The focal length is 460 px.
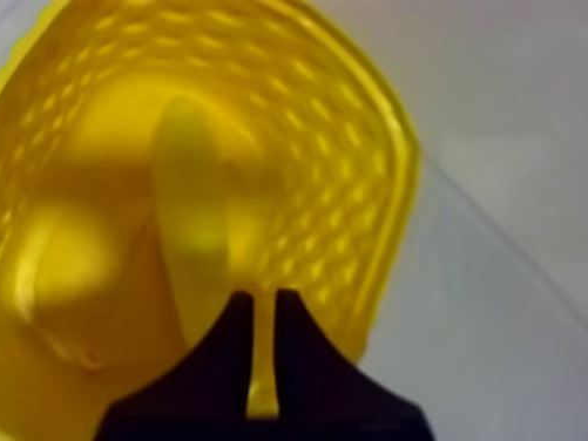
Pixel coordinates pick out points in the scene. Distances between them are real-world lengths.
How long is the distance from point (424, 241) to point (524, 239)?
11.8 cm

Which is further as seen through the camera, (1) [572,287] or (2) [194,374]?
(1) [572,287]

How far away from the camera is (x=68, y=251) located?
0.222 m

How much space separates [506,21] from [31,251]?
283mm

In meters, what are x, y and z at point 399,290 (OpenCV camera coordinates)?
(0.077, 0.051, 0.326)

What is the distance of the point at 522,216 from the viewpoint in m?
0.353

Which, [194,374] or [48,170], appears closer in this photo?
[194,374]

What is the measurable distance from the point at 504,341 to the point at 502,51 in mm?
270

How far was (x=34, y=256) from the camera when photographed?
215 mm

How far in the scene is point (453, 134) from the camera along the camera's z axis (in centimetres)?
31.0

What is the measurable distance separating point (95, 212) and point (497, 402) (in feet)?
1.222

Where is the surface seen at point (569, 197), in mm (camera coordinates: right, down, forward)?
(212, -18, 304)

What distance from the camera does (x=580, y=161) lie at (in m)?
0.267

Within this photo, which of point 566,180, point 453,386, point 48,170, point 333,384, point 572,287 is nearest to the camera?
point 333,384

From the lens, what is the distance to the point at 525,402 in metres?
0.393

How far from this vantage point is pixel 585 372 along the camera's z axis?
1.514ft

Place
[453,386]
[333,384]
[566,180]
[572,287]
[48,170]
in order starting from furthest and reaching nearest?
[572,287] > [453,386] > [566,180] > [48,170] > [333,384]

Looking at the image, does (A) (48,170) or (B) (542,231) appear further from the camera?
(B) (542,231)

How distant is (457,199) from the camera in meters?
0.366

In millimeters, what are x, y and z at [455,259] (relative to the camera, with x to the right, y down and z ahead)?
(133, 32, 358)

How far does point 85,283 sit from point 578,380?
0.534m

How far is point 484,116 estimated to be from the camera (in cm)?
28.0

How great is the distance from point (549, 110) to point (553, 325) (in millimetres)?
284
